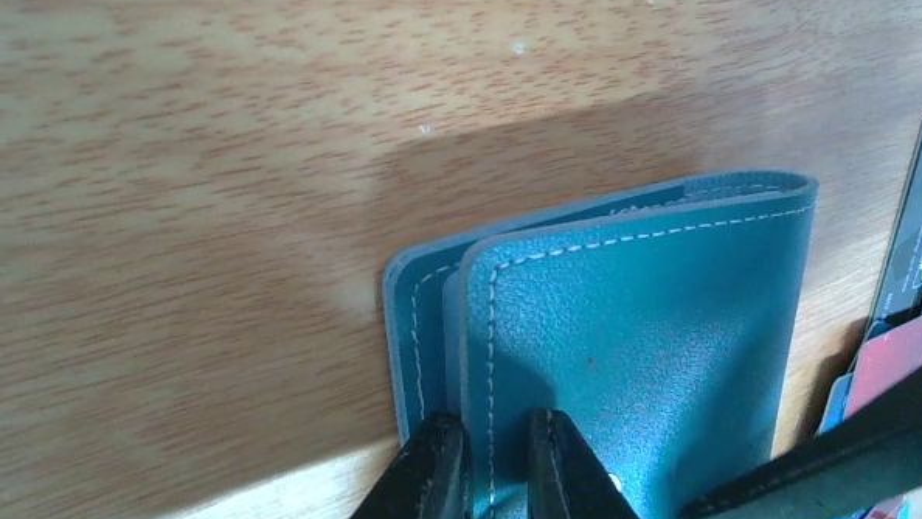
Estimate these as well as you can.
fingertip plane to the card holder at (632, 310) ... 9 mm.
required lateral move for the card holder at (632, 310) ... Right.
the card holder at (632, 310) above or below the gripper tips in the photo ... Above.
